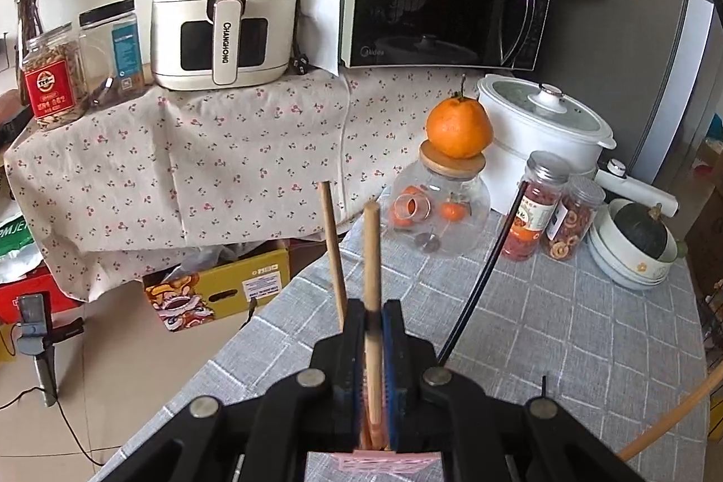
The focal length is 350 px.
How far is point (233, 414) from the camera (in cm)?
6.8
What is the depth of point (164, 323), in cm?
54.2
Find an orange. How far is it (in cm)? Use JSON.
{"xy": [458, 127], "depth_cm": 36.3}
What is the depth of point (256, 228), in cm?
56.8
